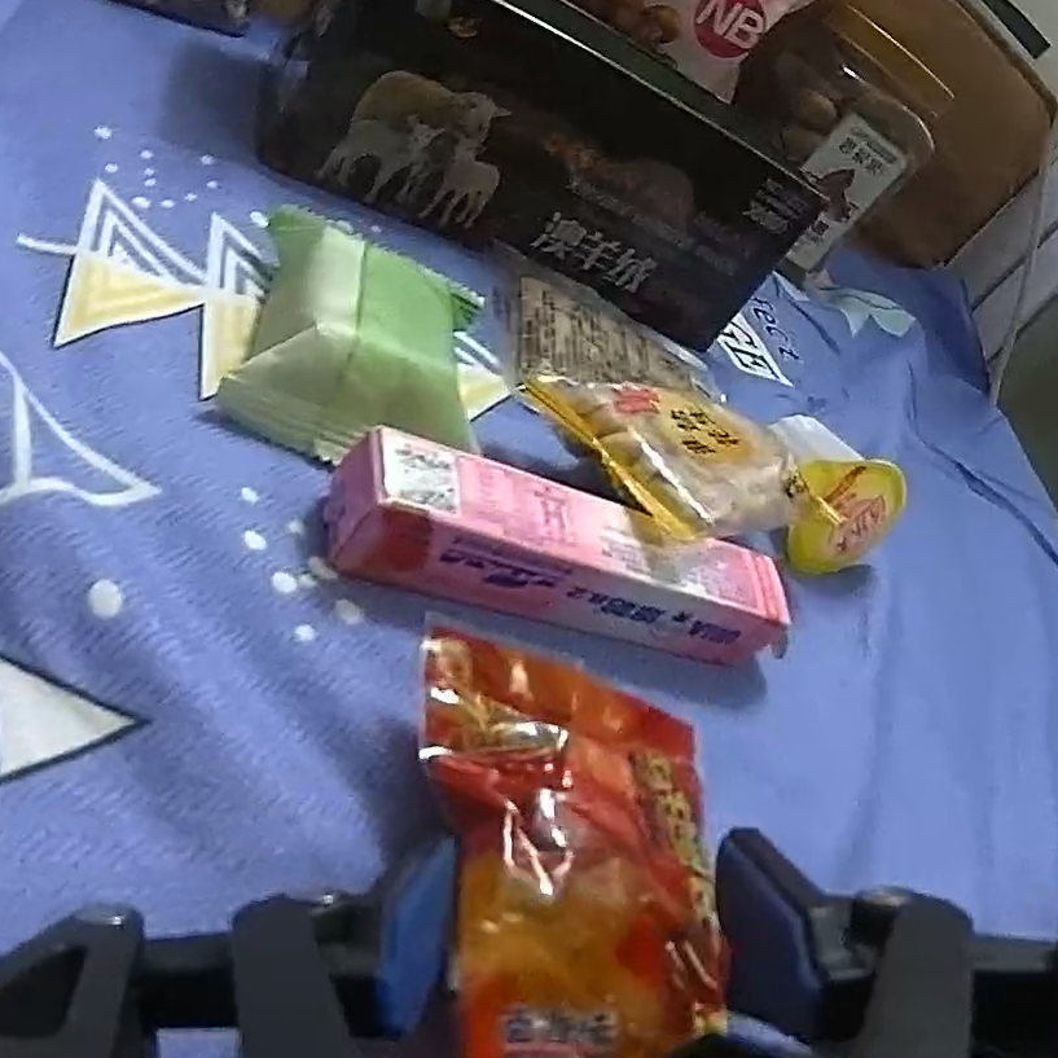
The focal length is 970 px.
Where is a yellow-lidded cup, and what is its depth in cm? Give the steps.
Location: (847, 508)
Opposite edges: (838, 438), (849, 565)
Apparent span = sqrt((849 - 838)**2 + (565 - 438)**2) = 127 px
Physical span ~ 4.3 cm
Depth = focal length * physical span / apparent span = 970 * 4.3 / 127 = 32.8 cm
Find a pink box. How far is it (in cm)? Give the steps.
Location: (557, 543)
Opposite edges: (541, 623), (576, 489)
Apparent span = sqrt((576 - 541)**2 + (623 - 489)**2) = 138 px
Physical span ~ 3.1 cm
Depth = focal length * physical span / apparent span = 970 * 3.1 / 138 = 21.8 cm
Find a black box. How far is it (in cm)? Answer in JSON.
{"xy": [529, 167], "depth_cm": 30.2}
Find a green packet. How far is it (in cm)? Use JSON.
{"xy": [350, 346], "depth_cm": 20.0}
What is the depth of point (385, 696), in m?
0.176
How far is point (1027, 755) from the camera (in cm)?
33.9
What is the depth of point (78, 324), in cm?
17.9
